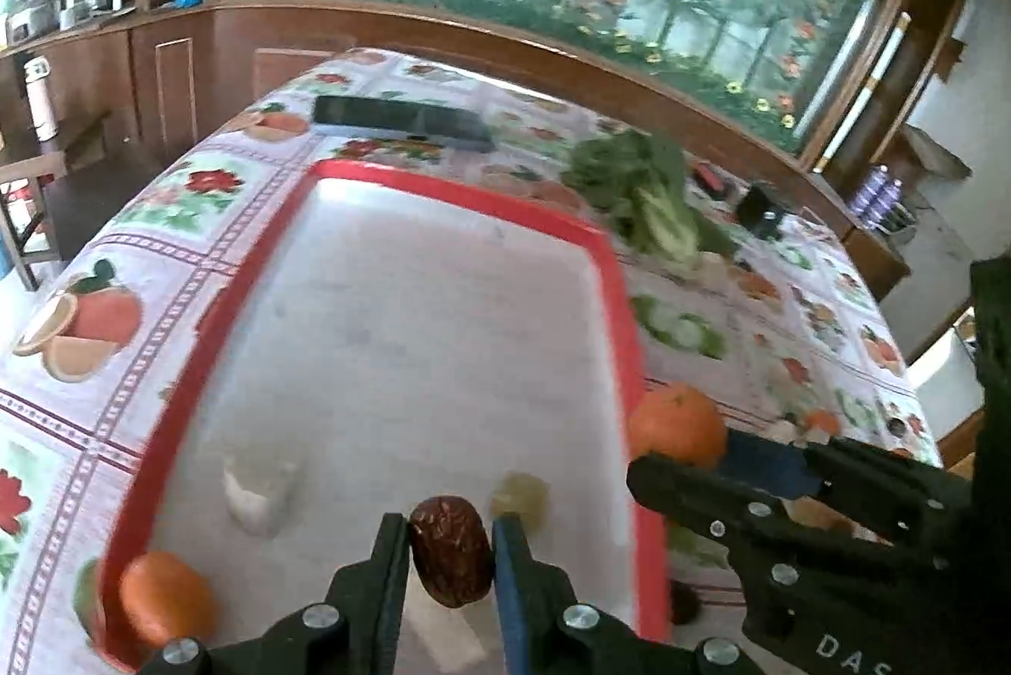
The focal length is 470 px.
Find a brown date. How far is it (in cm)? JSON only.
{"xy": [453, 556], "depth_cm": 11.1}
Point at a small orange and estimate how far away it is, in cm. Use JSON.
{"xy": [676, 419], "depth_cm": 14.0}
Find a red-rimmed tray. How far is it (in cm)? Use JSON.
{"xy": [120, 645], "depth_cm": 11.3}
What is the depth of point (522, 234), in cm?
30.0
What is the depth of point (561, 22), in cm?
87.5
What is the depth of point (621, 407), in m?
0.23
